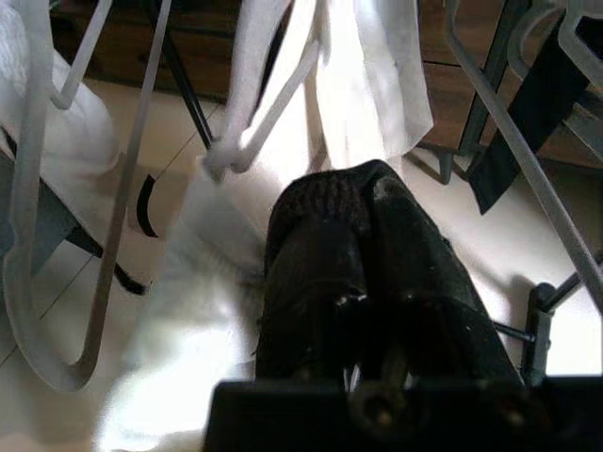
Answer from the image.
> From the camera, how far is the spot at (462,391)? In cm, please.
It's roughly 5.8 cm from the lens.
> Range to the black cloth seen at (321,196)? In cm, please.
Its depth is about 7.0 cm.
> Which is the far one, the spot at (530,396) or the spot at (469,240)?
The spot at (469,240) is more distant.
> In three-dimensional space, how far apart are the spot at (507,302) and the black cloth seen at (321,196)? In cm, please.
approx 81.6 cm
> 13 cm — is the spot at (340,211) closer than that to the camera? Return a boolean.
true
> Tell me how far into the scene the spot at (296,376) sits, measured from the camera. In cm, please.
The spot at (296,376) sits about 6.5 cm away.
